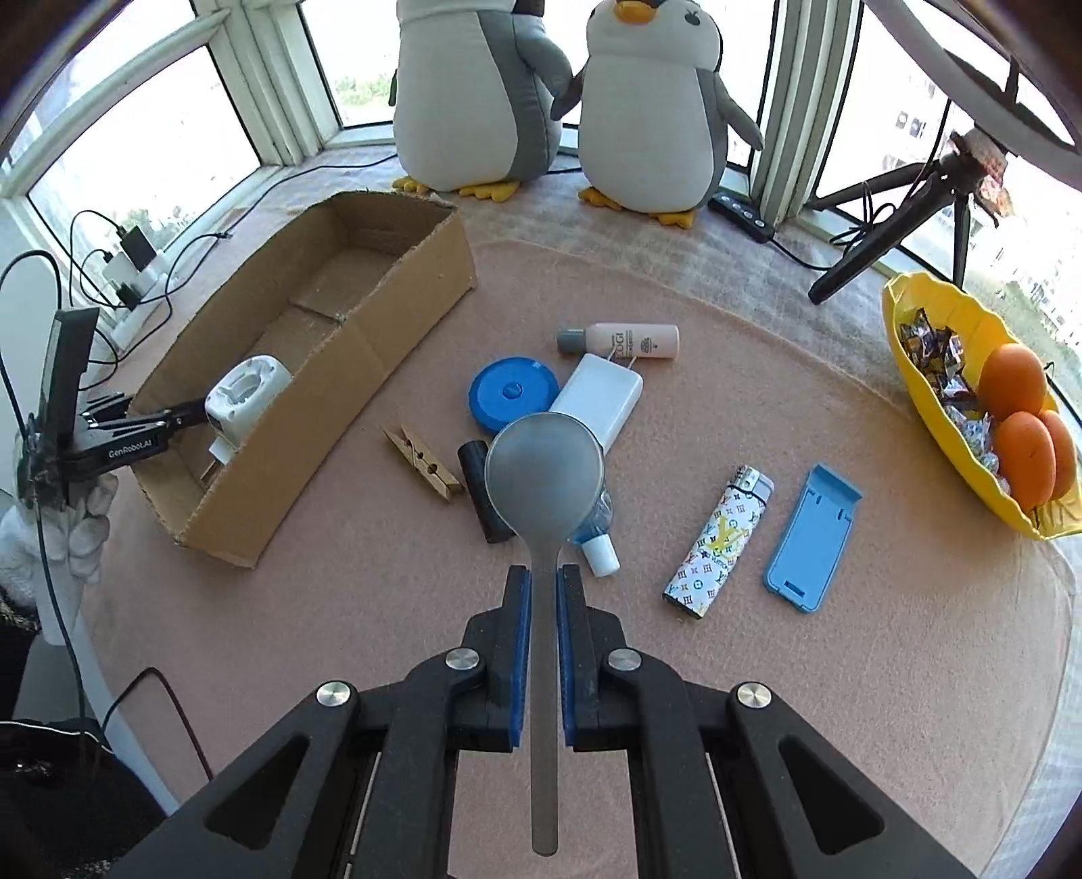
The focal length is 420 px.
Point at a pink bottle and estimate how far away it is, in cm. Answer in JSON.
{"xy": [629, 340], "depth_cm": 22.9}
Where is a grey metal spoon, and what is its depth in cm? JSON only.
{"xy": [545, 474], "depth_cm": 12.2}
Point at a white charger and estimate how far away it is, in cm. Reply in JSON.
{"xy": [599, 399], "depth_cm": 20.9}
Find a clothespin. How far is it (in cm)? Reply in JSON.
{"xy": [423, 464], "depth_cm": 21.5}
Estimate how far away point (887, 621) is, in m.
0.165
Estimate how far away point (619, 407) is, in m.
0.207
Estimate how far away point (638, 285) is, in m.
0.269
